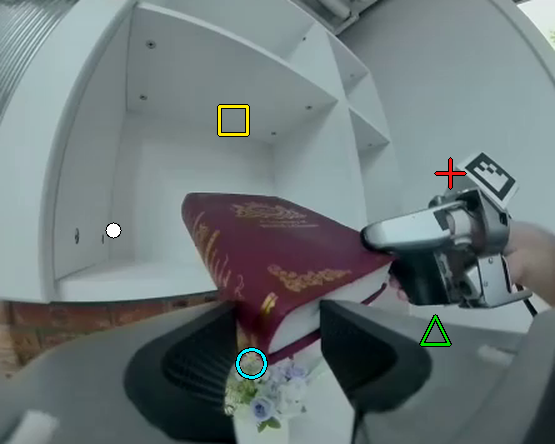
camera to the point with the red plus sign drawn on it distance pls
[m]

0.596

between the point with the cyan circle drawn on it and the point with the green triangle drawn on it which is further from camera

point with the cyan circle drawn on it

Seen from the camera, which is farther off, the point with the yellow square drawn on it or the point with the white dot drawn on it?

point with the yellow square drawn on it

